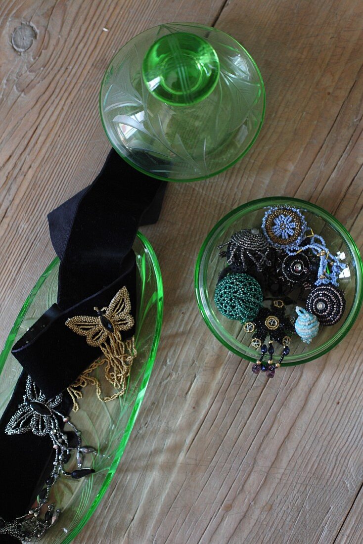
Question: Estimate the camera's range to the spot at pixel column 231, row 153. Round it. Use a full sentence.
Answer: In camera coordinates, the spot at pixel column 231, row 153 has a depth of 52 cm.

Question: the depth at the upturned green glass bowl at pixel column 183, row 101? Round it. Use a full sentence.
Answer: The range from the camera to the upturned green glass bowl at pixel column 183, row 101 is 47 cm.

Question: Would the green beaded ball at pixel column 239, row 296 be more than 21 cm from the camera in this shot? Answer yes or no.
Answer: Yes.

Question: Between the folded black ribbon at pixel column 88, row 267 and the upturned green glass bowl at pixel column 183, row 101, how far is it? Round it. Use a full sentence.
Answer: The distance from the upturned green glass bowl at pixel column 183, row 101 to the folded black ribbon at pixel column 88, row 267 is 15 cm.

